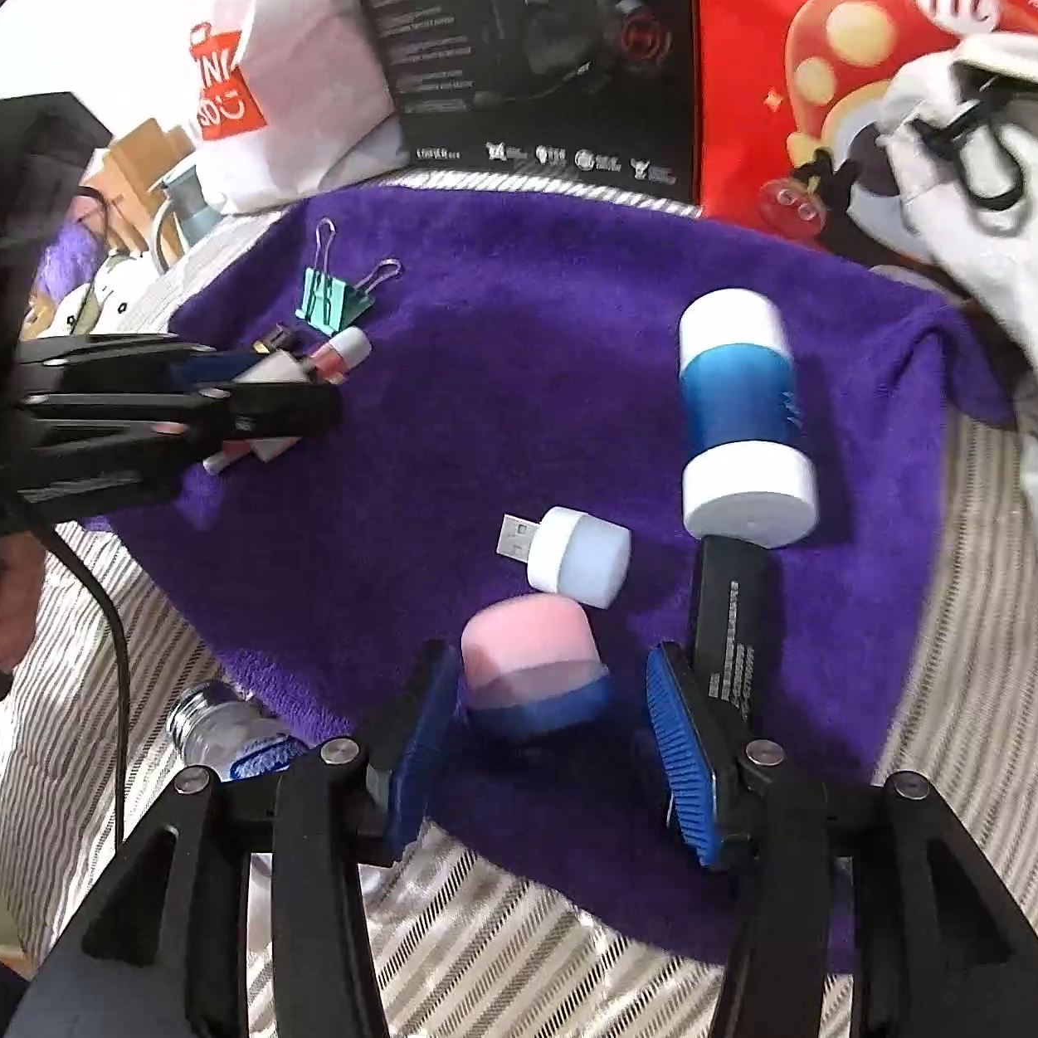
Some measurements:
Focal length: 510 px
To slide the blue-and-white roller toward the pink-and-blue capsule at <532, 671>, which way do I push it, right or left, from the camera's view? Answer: Left
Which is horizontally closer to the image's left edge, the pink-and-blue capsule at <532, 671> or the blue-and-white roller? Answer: The pink-and-blue capsule
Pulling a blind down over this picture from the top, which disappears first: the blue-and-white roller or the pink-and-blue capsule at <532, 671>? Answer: The blue-and-white roller
